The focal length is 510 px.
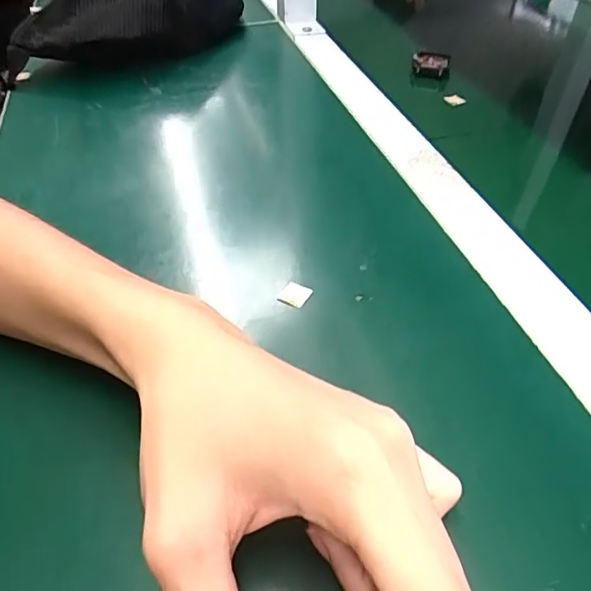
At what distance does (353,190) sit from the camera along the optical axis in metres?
0.36

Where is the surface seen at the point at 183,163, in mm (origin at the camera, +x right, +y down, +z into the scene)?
(-96, -112, 432)

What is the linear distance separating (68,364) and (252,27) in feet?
1.65

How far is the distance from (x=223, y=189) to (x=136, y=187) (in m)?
0.08

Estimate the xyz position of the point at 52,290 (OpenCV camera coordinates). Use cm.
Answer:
(-10.5, -0.2, 21.8)

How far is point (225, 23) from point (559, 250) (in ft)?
3.26

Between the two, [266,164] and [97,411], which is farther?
[266,164]

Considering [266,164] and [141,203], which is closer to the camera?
[141,203]

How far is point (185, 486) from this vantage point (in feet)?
0.52

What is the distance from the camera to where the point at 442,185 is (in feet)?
1.20

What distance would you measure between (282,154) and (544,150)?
65.3 cm

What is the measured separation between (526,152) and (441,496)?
868mm

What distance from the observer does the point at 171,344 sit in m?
0.20

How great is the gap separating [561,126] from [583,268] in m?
0.55

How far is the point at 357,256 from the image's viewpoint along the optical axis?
12.17 inches

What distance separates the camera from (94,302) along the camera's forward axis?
21.1 centimetres

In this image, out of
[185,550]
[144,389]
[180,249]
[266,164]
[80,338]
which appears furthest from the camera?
[266,164]

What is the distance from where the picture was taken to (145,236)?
1.091ft

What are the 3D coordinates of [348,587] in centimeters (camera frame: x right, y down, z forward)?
(1.8, 10.1, 17.5)

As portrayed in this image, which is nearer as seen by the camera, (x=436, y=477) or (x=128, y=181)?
(x=436, y=477)

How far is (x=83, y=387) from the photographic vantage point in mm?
234

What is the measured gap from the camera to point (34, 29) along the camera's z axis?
0.47 meters

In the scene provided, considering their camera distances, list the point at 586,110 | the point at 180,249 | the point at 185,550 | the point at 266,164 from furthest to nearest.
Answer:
the point at 586,110 → the point at 266,164 → the point at 180,249 → the point at 185,550
